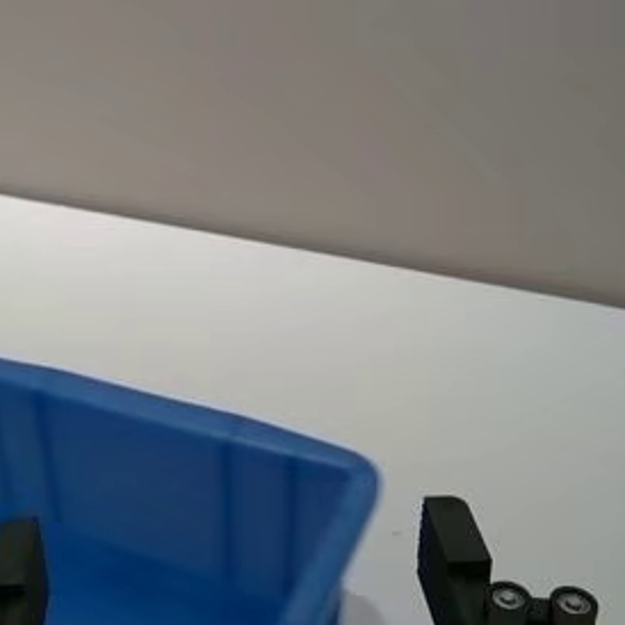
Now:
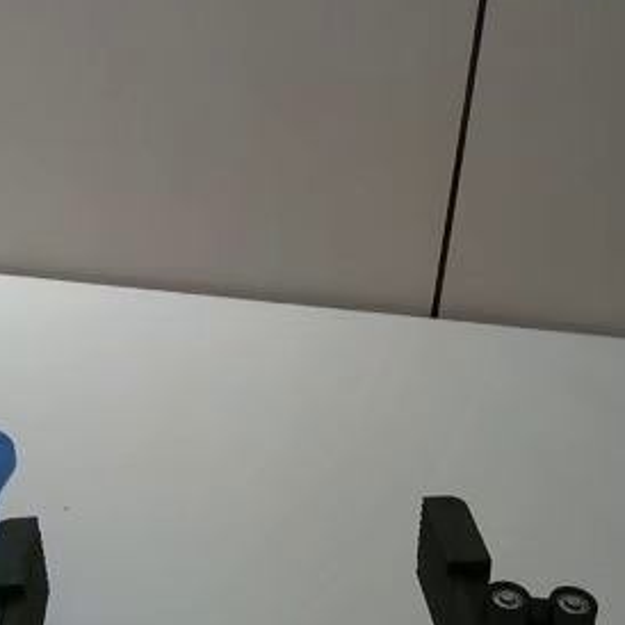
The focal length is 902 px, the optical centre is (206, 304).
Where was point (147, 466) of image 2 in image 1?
[483, 493]
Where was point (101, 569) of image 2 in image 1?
hidden
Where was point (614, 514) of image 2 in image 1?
out of view
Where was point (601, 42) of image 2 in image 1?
out of view
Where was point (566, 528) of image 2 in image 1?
out of view
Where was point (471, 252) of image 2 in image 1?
out of view
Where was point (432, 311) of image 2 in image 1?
out of view
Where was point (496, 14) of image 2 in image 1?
out of view
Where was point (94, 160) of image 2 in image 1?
[418, 135]
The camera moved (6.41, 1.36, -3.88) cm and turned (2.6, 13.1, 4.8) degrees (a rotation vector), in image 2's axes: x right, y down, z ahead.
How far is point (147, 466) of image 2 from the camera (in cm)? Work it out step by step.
Match in image 1: (483, 493)
Lens distortion: small
Without the rotation = (483, 493) rotated by (-2.6, -13.1, -4.8) degrees = (286, 512)
Parallax in x = 286 - 147 = 139 px
Pixels from centre = 286 - 206 = 80 px
Depth = (focal length * move right - pixels from centre * move ahead) / parallax = (902 * 6.41 - 80 * (-3.88)) / 139 = (5781.82 - (-310.4)) / 139 = 6092.22 / 139 = 43.8 cm
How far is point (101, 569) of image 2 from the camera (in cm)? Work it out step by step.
Match in image 1: hidden, so can't triangulate
Depth ≈ 37.2 cm
